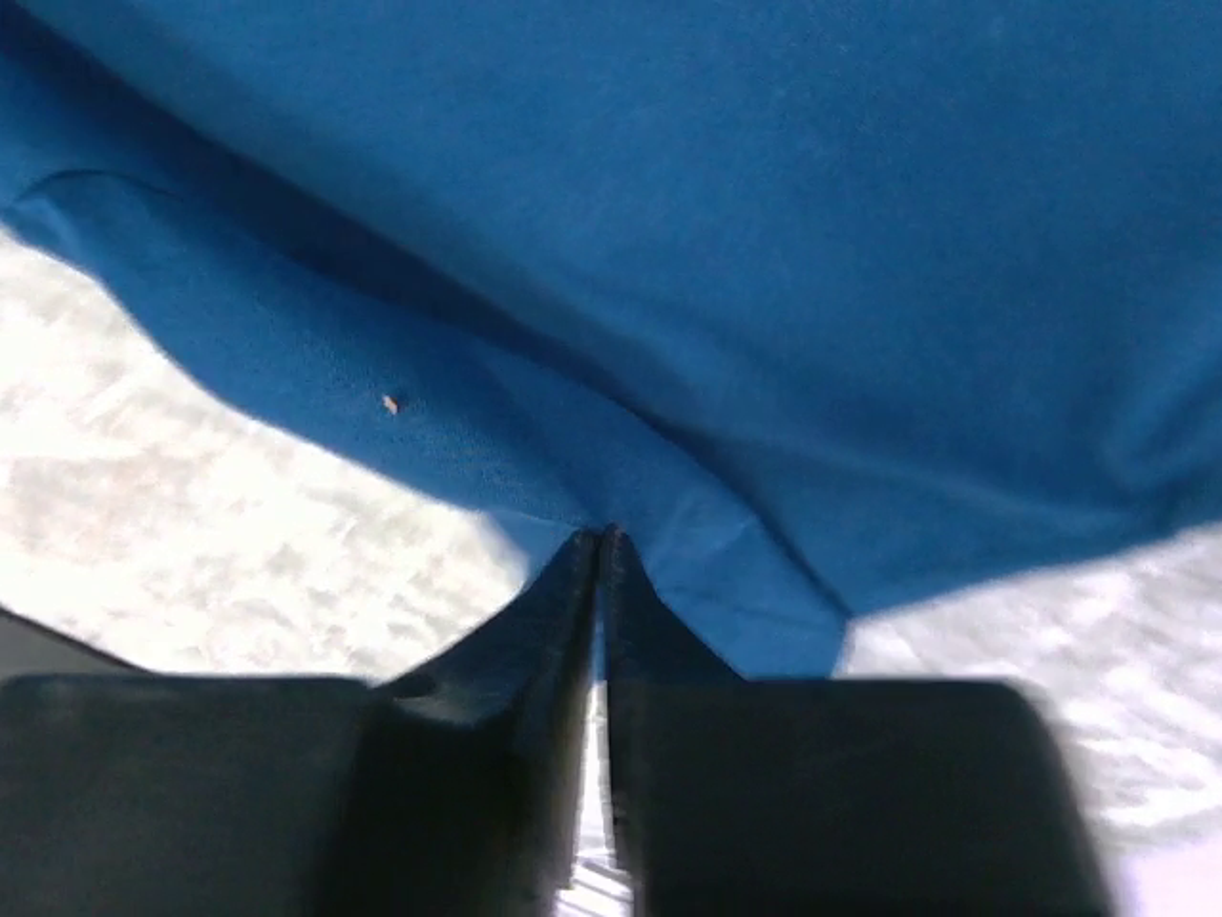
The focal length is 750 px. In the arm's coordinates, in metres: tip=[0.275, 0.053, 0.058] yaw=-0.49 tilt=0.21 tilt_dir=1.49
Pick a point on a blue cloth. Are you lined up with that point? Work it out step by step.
Blue cloth: pixel (829, 297)
Going straight down, the gripper lands at: (618, 432)
Offset right in the image ≈ 0.044 m
Offset up in the image ≈ 0.035 m
Image right, in the arm's axes = (cos(yaw), sin(yaw)) = (cos(-0.49), sin(-0.49)) = (0.882, -0.471)
Image up, in the arm's axes = (-sin(yaw), cos(yaw)) = (0.471, 0.882)
Move = offset right × image right + offset up × image up = 0.044 × (0.882, -0.471) + 0.035 × (0.471, 0.882) = (0.055, 0.010) m
New position = tip + move = (0.275, 0.053) + (0.055, 0.010) = (0.330, 0.063) m
Distance to move = √(0.055² + 0.010²) = 0.056 m
Lined up (within 0.02 m)? 0.056 ≥ 0.02, so no
